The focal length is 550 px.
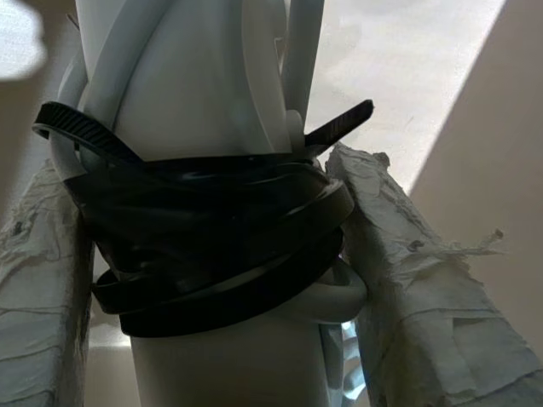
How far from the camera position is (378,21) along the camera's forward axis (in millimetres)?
449

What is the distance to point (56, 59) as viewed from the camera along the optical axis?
1.320 feet

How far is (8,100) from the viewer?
0.41 metres

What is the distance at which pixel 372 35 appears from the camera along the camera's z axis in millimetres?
454

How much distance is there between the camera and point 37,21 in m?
0.38

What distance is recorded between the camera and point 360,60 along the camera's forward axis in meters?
0.46

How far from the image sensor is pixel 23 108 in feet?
1.36
